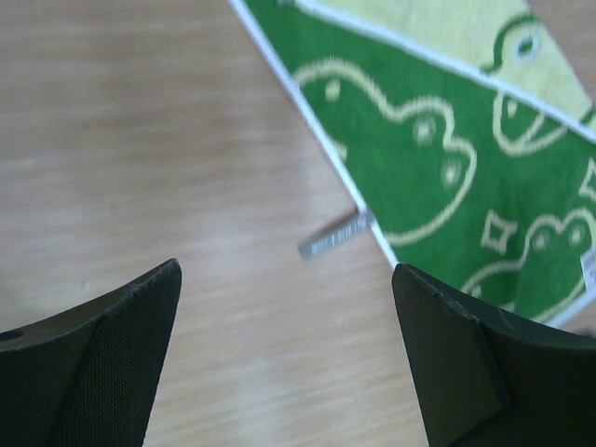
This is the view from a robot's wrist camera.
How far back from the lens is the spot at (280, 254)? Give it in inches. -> 10.9 in.
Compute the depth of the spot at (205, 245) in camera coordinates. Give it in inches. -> 10.2 in.
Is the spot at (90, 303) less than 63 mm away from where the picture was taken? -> No.
